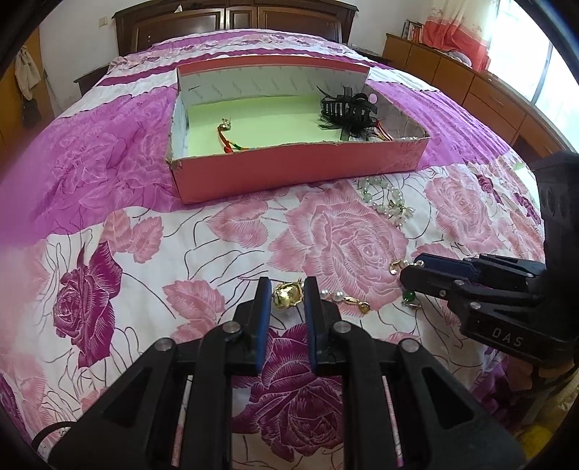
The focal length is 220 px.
- For this image, determine the depth of pixel [363, 160]. I need it in centimetres. Leave out the unit.
= 19.5
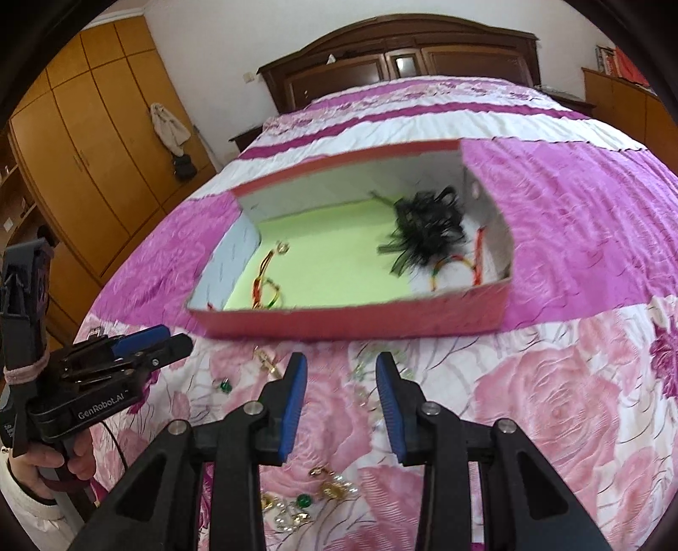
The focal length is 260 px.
- For this image, determine the depth of pixel [184, 403]. I need it in centimetres. Leave out the unit.
= 20.0
